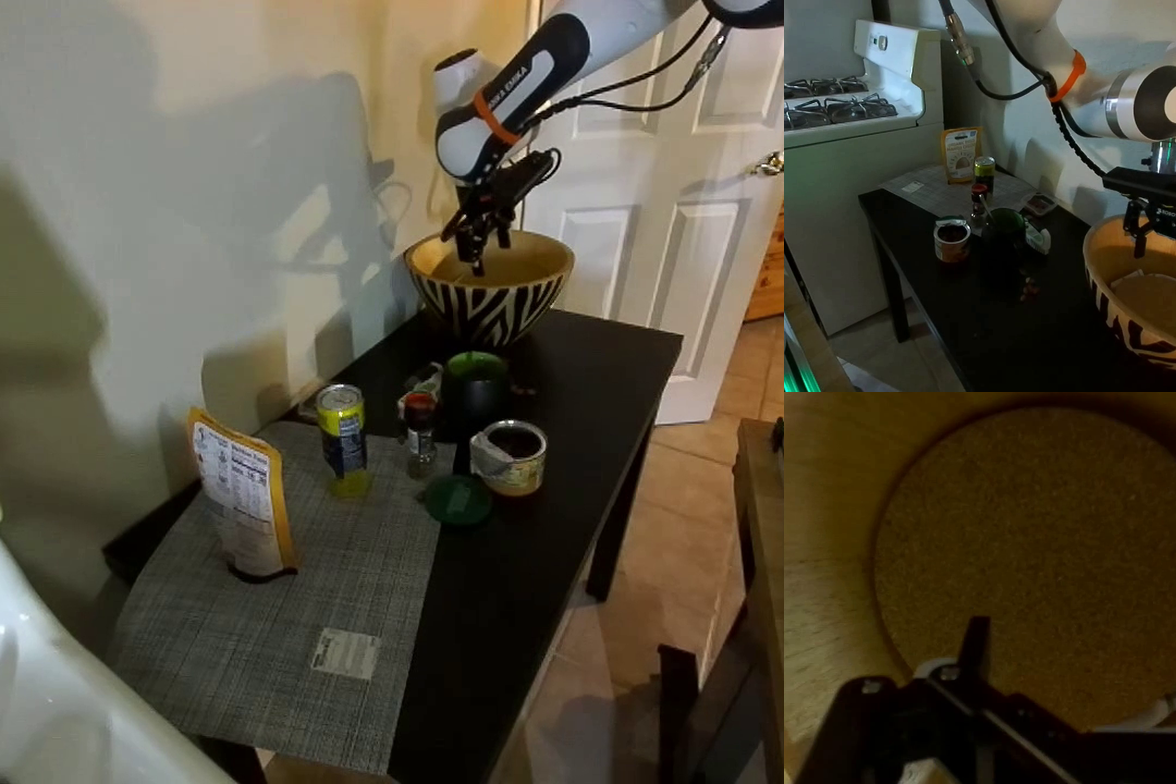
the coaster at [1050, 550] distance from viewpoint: 22.9 cm
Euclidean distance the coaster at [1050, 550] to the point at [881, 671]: 11.8 cm
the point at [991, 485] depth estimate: 22.5 cm
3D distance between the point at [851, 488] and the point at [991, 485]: 6.8 cm
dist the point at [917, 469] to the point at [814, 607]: 8.7 cm
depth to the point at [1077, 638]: 23.8 cm
